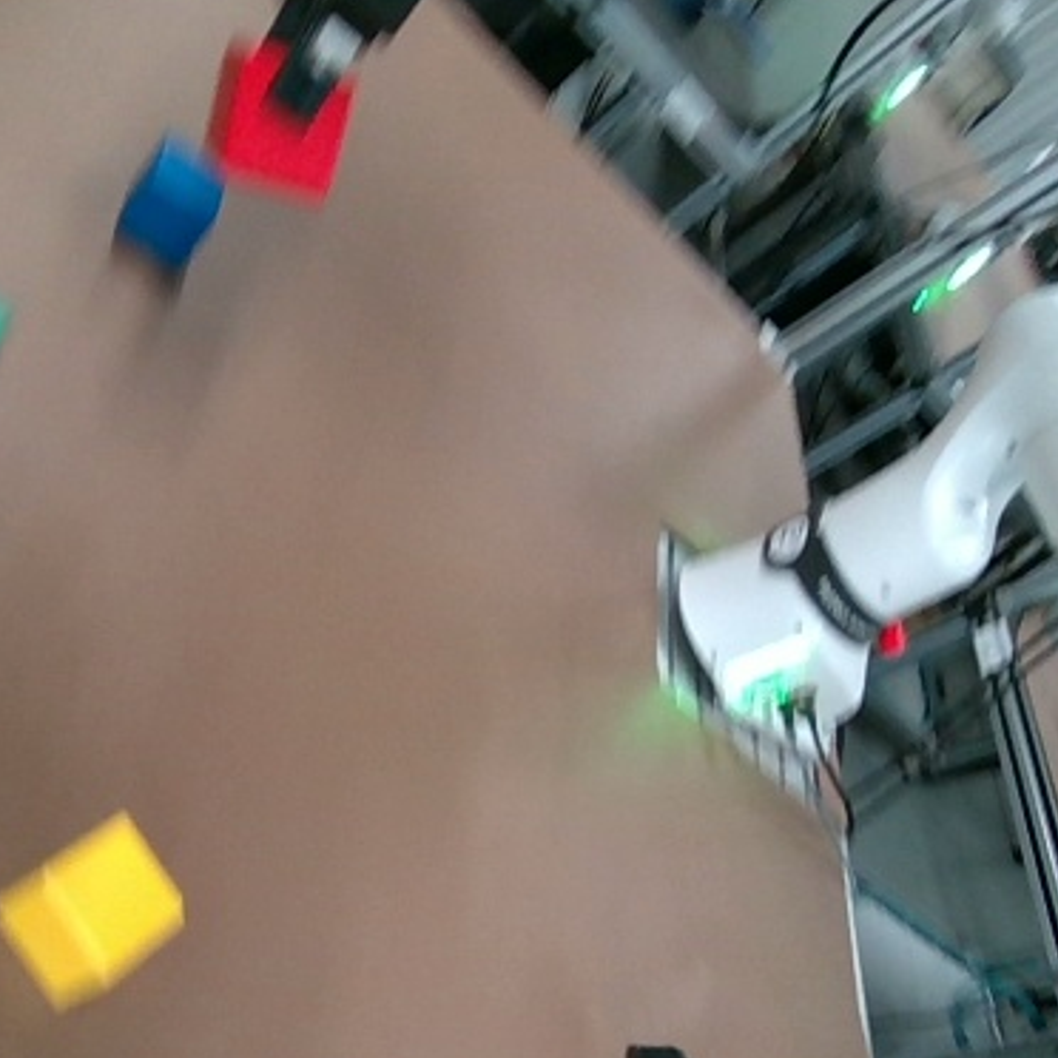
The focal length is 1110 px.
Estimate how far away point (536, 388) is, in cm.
105.3
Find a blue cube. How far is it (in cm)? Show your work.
Position in the image: (166, 203)
Edge pixels: (137, 182), (208, 230)
Apparent size = √((208 - 137)² + (230 - 182)²) = 86 px
True size ≈ 5.3 cm
Depth = focal length · true size / apparent size = 1110 · 5.3 / 86 = 68.4 cm
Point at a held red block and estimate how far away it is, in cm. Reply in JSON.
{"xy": [282, 118], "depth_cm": 55.8}
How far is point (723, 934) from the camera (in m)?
0.849
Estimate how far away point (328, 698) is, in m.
0.683
